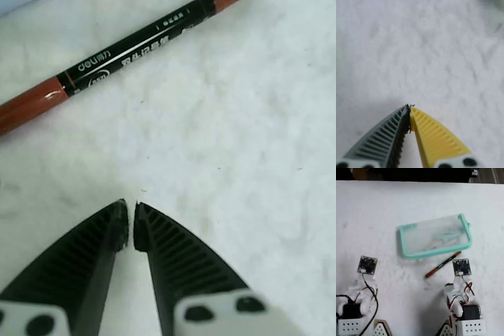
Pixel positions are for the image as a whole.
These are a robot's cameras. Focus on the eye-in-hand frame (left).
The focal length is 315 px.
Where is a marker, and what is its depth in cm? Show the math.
Pixel: (107, 66)
Edges: (99, 52), (111, 73)
Apparent span = sqrt((111 - 99)^2 + (73 - 52)^2) = 24 px
Physical span ≈ 1.1 cm
Depth = focal length * physical span / apparent span = 315 * 1.1 / 24 = 14.4 cm
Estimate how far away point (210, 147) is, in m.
0.172
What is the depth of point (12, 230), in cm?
15.1
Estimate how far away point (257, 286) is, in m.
0.170
